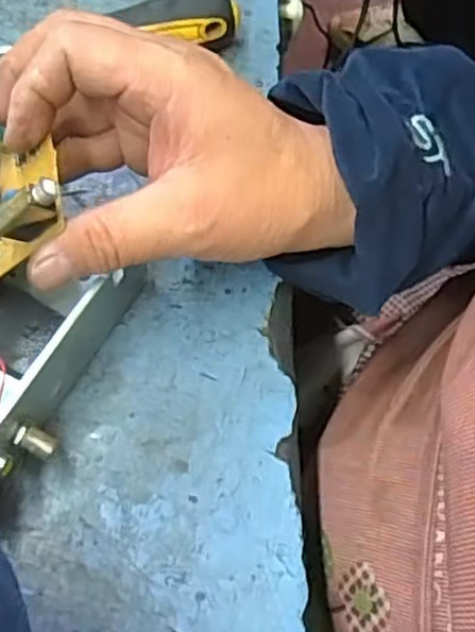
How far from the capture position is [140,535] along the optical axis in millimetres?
293

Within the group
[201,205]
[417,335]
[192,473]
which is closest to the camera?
[201,205]

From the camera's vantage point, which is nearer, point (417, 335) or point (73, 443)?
point (73, 443)

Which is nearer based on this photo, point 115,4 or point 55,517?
point 55,517

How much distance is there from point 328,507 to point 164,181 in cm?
16.4

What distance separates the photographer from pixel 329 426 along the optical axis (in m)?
0.37

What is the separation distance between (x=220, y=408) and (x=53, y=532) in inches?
3.18

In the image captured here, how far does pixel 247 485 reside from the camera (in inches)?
11.98

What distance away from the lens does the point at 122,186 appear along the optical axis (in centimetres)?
36.6

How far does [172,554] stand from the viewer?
0.29 metres

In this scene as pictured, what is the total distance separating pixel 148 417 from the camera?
0.31 meters

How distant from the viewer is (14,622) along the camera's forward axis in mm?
180

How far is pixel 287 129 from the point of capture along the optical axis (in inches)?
11.35

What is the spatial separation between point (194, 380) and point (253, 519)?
6.1cm

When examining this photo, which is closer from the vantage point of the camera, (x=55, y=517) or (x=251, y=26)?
(x=55, y=517)

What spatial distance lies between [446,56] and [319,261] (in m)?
0.11

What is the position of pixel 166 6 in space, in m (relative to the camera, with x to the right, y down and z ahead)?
(-0.038, -0.166, 0.384)

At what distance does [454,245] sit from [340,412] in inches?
4.02

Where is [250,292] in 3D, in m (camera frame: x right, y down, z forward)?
(0.005, -0.011, 0.340)

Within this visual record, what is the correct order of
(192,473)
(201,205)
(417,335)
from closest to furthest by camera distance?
1. (201,205)
2. (192,473)
3. (417,335)

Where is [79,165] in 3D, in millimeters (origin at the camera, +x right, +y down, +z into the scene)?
(-70, -66, 320)

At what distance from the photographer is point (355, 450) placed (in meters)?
0.35
